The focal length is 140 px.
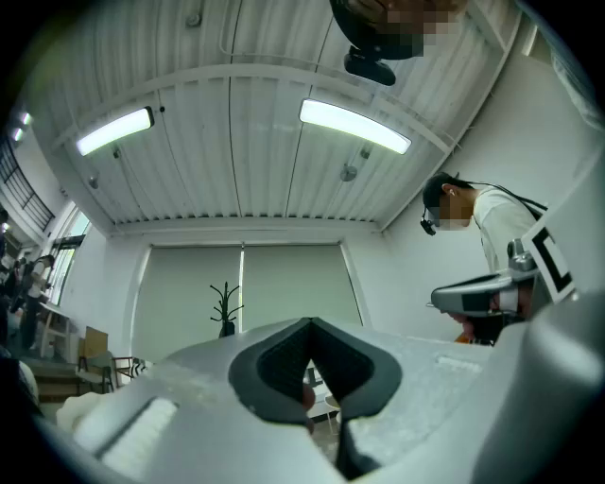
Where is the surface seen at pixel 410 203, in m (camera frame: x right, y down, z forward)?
(1.922, -0.766, 2.223)

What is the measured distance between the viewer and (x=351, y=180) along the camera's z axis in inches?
56.43

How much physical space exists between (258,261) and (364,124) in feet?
6.949

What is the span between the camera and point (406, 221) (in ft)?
7.638

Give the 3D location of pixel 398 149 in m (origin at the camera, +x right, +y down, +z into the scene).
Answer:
(0.945, -0.980, 1.147)

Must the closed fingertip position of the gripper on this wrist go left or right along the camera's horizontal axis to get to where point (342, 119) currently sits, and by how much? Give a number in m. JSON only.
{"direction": "right", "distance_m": 0.284}

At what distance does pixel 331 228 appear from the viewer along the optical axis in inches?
95.25

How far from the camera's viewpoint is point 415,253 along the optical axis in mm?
2136

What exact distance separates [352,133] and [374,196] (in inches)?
54.62

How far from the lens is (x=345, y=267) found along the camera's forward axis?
2376mm

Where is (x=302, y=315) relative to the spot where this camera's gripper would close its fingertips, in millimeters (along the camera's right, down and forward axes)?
(-50, 901, 1715)

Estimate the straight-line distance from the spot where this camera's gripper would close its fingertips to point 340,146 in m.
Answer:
1.813

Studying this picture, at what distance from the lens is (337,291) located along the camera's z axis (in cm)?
211.1

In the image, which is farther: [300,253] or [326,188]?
[300,253]

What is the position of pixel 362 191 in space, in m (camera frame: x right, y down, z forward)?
(0.875, -0.838, 2.050)

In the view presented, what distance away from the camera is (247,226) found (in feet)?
6.831

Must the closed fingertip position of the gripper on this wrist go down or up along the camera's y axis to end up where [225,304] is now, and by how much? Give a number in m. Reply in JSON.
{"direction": "down", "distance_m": 0.546}

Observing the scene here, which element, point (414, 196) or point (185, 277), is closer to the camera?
point (185, 277)

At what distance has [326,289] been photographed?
6.876 feet

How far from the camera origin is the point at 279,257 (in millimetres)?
2226

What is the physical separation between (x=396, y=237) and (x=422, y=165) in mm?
1381

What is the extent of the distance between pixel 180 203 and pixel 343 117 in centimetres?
230.8

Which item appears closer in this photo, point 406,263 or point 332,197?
point 332,197

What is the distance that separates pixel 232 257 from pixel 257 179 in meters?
1.225

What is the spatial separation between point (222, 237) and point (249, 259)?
552 millimetres
